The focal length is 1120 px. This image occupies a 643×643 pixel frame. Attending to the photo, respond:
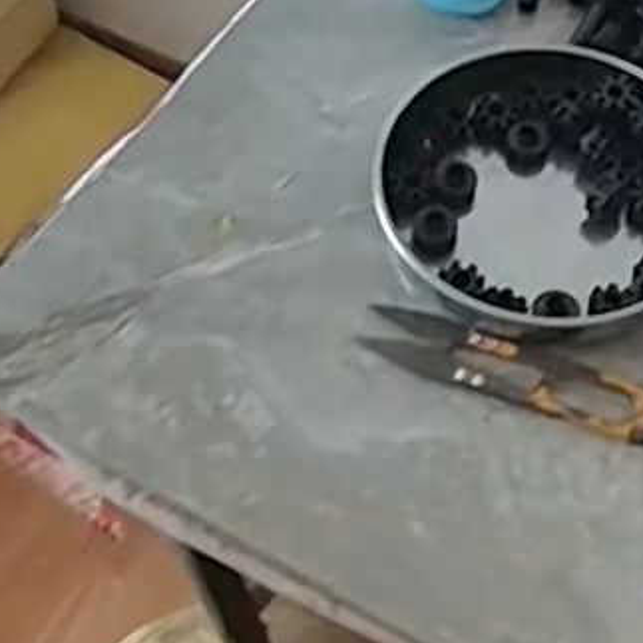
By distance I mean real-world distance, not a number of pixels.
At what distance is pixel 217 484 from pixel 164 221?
12.2 cm

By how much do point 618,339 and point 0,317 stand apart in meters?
0.245

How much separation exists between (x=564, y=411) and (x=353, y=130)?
0.168 metres

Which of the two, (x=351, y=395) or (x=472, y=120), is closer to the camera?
(x=351, y=395)

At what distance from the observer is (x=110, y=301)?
47.1 centimetres

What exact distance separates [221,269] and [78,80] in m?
1.031

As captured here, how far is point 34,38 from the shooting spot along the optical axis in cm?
136.8

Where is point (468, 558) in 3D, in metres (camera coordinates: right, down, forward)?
(0.052, 0.081, 0.402)

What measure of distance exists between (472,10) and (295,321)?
0.191 m

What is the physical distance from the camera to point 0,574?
1.315 m

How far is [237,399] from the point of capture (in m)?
0.443

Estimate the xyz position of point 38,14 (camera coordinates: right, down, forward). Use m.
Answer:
(-0.336, -0.367, 1.354)

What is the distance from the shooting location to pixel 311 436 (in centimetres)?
43.2

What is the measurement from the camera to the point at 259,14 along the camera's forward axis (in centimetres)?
55.4

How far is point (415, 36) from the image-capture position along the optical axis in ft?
1.736

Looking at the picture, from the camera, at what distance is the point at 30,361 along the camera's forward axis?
0.460 meters

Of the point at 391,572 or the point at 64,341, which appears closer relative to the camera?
the point at 391,572

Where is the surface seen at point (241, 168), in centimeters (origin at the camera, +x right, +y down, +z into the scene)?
(-3.5, -6.8, 50.2)

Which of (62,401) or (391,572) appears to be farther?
(62,401)

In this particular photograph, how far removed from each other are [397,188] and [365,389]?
0.286ft

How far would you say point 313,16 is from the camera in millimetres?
544
